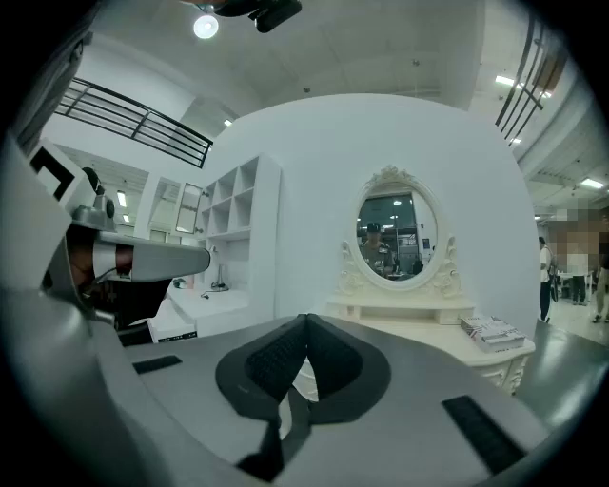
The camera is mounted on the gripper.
How far back from the lens is the point at (416, 293)? -> Approx. 602 mm.
How far back from the lens is the dressing table seen at (428, 332)? -> Approx. 429 mm.
How far back from the lens is the point at (212, 271)? -> Approx. 1264 mm.
How far back from the lens is the point at (186, 150)? -> Approx. 2375 mm.
How far back from the lens is the point at (273, 301)? -> Approx. 1044 mm.
